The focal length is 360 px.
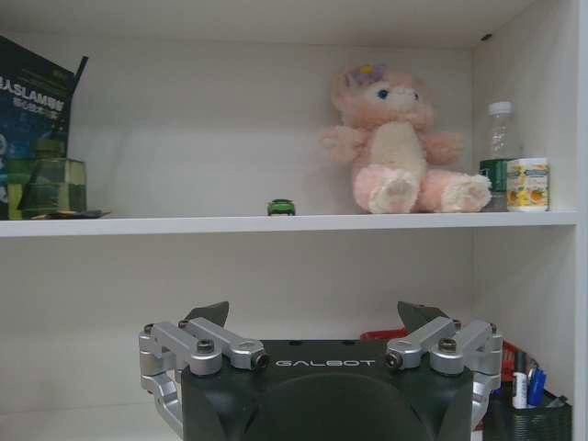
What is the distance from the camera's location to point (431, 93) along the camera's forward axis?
27.85 inches

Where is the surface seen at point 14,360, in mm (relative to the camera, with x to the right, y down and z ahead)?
(-504, 243, 643)

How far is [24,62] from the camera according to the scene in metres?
0.536

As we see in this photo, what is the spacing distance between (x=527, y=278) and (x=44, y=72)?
0.846 meters

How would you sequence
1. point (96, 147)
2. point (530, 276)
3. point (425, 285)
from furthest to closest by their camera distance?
point (425, 285)
point (96, 147)
point (530, 276)

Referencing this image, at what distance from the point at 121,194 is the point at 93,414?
393 mm

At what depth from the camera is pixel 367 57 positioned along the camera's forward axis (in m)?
0.690

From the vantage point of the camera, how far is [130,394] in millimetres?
667

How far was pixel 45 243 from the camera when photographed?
0.644 meters

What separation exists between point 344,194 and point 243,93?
268 mm

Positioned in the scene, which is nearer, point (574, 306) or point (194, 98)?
point (574, 306)

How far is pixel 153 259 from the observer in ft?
2.179

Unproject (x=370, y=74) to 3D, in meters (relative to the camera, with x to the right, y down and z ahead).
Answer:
(0.130, -0.260, 0.621)

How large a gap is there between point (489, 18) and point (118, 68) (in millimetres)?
647

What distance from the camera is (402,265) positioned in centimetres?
71.5

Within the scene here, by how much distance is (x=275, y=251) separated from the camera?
687 mm

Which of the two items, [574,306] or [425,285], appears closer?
[574,306]

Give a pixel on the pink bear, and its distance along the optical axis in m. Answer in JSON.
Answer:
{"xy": [397, 141], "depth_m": 0.581}
